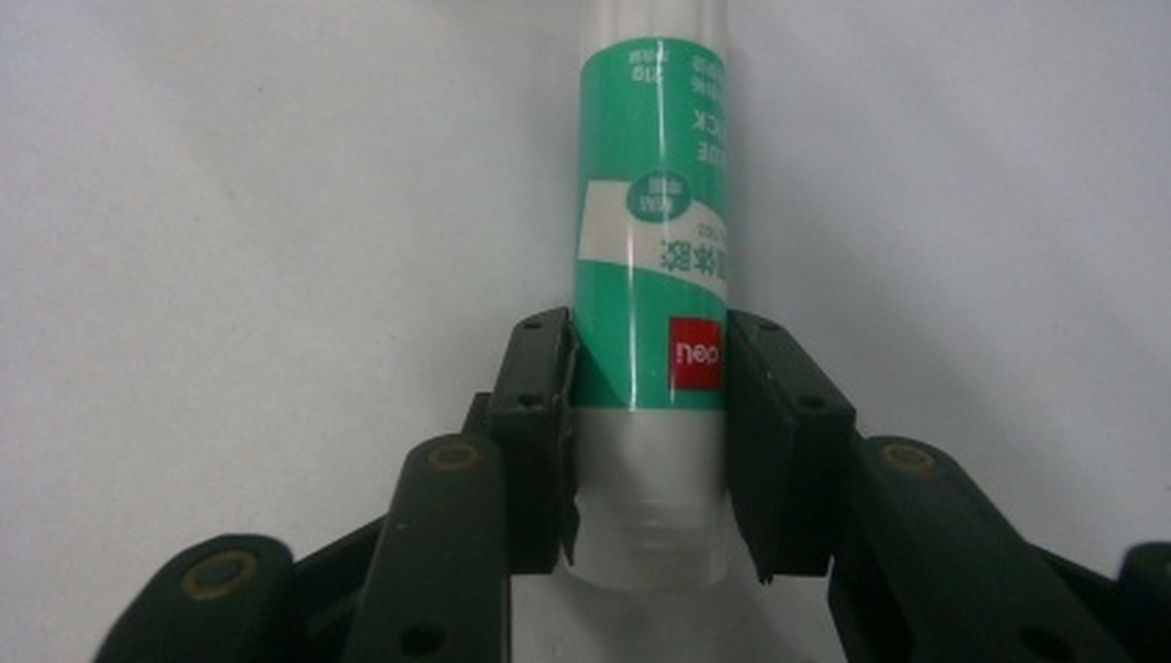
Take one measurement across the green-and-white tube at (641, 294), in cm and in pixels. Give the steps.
Physical span ~ 2.0 cm
Edges: (575, 294), (724, 296)
Span in pixels = sqrt((724 - 575)**2 + (296 - 294)**2) = 149 px
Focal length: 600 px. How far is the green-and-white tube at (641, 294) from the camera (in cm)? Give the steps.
Distance from the camera = focal length * physical span / span in pixels = 600 * 2.0 / 149 = 8.1 cm
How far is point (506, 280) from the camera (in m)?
0.111
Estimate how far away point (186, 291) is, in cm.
10.9
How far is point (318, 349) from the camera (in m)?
0.108
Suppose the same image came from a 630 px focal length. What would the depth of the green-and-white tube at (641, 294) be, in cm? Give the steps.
Distance from the camera = focal length * physical span / span in pixels = 630 * 2.0 / 149 = 8.5 cm
